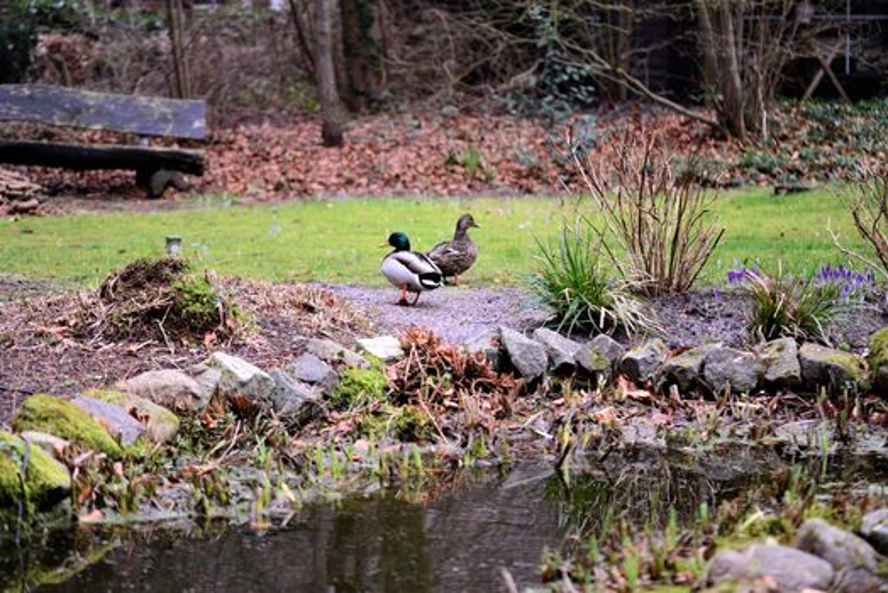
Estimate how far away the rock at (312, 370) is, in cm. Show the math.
Opposite edges: (290, 361), (337, 383)
Physical size: about 31.6 cm
Size in pixels = sqrt((337 - 290)^2 + (383 - 361)^2) = 52 px
Focal length: about 1230 px
Depth = focal length * physical size / size in pixels = 1230 * 31.6 / 52 = 747.5 cm
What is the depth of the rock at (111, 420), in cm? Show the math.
Opposite edges: (77, 396), (134, 444)
Physical size: about 39.3 cm
Size in pixels = sqrt((134 - 77)^2 + (444 - 396)^2) = 75 px
Depth = focal length * physical size / size in pixels = 1230 * 39.3 / 75 = 644.5 cm
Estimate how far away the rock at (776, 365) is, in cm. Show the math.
Opposite edges: (782, 337), (782, 387)
Physical size: about 32.5 cm
Size in pixels = 387 - 337 = 50 px
Depth = focal length * physical size / size in pixels = 1230 * 32.5 / 50 = 799.5 cm
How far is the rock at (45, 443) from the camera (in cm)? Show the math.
Opposite edges: (22, 432), (66, 450)
Physical size: about 23.0 cm
Size in pixels = sqrt((66 - 22)^2 + (450 - 432)^2) = 48 px
Depth = focal length * physical size / size in pixels = 1230 * 23.0 / 48 = 589.4 cm
